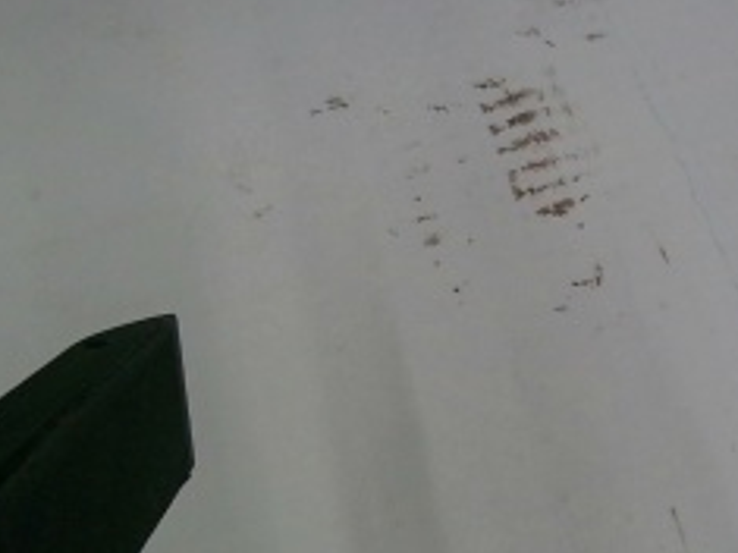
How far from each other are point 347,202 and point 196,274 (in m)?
0.065

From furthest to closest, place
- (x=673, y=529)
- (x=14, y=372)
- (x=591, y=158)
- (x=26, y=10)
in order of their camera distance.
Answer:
1. (x=26, y=10)
2. (x=591, y=158)
3. (x=14, y=372)
4. (x=673, y=529)

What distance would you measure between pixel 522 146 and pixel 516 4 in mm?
78

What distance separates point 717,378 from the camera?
0.251 metres

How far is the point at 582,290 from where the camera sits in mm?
265

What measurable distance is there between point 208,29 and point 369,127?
8.5 centimetres

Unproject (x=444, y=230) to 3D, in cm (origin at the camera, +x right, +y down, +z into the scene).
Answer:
(3.1, -1.8, 27.5)

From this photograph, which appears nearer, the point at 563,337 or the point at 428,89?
the point at 563,337

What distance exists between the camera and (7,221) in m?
0.276

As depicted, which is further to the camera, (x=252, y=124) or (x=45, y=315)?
(x=252, y=124)

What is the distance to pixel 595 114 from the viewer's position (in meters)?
0.297

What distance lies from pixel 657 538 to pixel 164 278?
0.204m

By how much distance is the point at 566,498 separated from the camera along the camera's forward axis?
23.4cm

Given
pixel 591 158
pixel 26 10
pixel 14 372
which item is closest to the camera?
pixel 14 372

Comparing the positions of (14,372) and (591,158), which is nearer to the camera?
(14,372)

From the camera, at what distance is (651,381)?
0.821 ft

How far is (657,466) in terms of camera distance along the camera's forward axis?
0.780ft

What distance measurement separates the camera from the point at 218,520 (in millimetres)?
233

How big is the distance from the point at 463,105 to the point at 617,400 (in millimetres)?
141

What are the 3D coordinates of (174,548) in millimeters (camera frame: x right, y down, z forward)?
(-64, 90, 230)

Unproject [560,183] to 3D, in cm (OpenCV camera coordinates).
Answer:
(8.1, -3.9, 28.3)

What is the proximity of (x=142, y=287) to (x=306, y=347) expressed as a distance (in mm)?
66

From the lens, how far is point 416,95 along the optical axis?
299 millimetres
